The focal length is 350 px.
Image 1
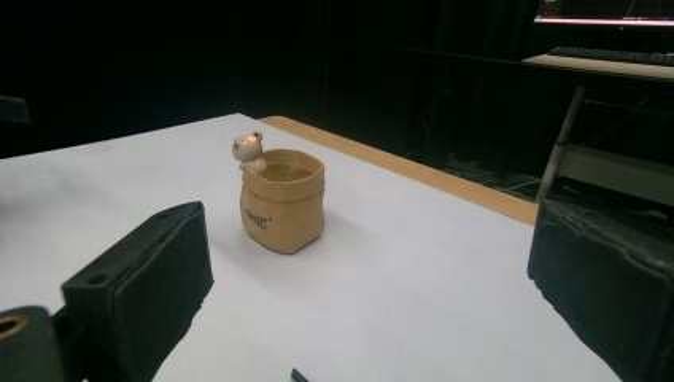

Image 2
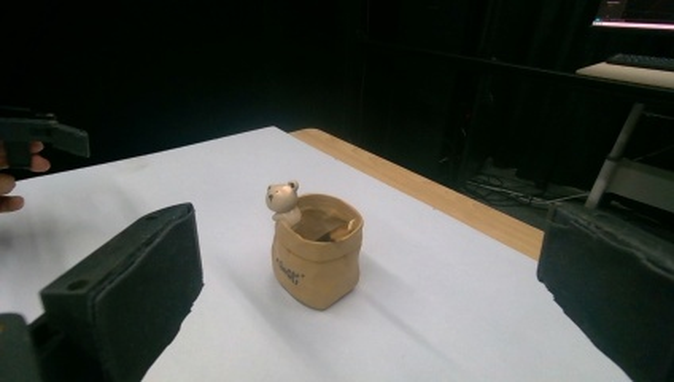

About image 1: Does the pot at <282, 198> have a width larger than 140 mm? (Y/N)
N.
